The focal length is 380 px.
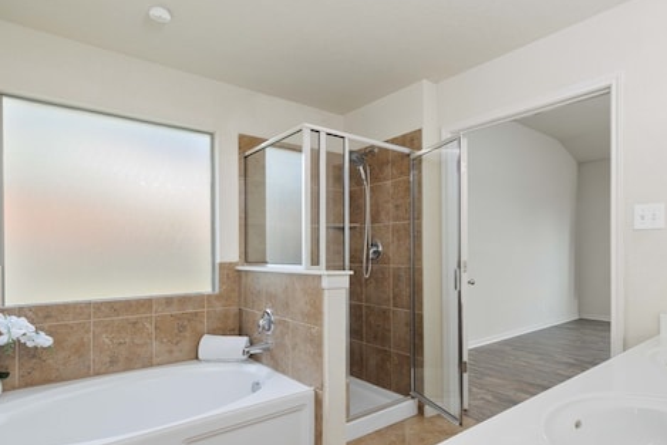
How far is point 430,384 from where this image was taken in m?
2.67

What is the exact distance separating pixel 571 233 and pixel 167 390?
5815mm

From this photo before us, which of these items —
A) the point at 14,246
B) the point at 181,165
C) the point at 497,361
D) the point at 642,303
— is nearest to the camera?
the point at 642,303

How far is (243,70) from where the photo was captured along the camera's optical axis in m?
2.77

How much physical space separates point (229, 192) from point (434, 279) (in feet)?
5.42

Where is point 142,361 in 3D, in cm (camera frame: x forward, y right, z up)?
(247, -122, -90)

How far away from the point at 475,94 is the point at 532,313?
362cm

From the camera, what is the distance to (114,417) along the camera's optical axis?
2180 millimetres

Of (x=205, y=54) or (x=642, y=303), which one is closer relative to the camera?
(x=642, y=303)

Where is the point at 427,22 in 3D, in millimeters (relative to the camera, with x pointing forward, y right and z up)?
(2184, 524, 1095)

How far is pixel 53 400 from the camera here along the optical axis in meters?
2.02

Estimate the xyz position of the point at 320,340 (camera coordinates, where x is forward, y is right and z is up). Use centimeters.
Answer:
(202, -6, -64)

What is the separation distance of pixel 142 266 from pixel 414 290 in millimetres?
1910

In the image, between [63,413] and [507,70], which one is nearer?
[63,413]

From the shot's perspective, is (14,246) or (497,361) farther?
(497,361)

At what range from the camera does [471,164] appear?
4517 millimetres

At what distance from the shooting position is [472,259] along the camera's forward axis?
14.7 feet

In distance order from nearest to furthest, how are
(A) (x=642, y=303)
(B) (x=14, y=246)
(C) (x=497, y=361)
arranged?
(A) (x=642, y=303) < (B) (x=14, y=246) < (C) (x=497, y=361)

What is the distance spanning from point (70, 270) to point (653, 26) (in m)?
3.42

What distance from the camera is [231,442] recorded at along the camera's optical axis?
5.81 ft

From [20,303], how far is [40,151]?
89cm

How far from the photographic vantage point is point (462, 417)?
2.47m

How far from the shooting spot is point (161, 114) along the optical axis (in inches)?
106
